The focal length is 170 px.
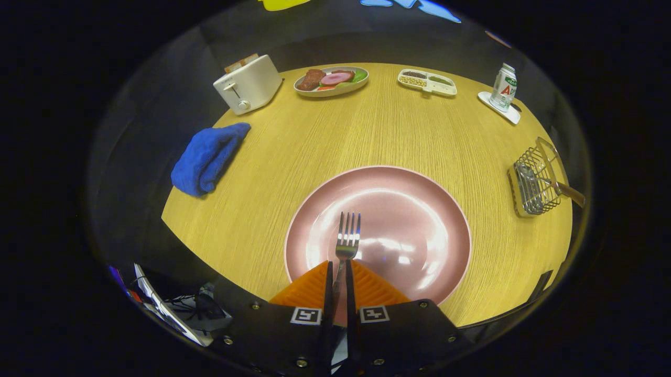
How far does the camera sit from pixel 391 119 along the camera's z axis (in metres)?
0.271

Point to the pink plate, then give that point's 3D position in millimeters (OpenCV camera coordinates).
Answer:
(419, 209), at (92, 24, 180)

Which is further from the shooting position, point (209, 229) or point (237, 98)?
point (237, 98)

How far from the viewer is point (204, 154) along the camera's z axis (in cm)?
22.0

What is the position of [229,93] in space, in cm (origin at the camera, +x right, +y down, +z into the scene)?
(-26.9, -27.3, 26.9)

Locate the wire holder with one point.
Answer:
(534, 183)

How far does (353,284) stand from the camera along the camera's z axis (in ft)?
0.328

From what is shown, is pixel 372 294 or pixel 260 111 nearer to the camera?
pixel 372 294

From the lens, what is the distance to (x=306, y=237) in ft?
0.606

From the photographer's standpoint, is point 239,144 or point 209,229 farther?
point 239,144

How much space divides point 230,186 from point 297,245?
18.3cm

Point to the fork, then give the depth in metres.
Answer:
(346, 238), 0.182 metres

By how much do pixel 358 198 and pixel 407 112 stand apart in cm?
22.8

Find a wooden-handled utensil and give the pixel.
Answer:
[563, 188]

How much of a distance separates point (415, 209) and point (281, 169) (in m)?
0.201

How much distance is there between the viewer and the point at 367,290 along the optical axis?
92 millimetres

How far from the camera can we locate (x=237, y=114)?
0.351 m

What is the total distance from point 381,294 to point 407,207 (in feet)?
0.405

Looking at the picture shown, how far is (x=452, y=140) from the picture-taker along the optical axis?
228mm

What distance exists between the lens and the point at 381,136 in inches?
9.93

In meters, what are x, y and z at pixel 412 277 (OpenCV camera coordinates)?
(0.079, 0.109, 0.149)
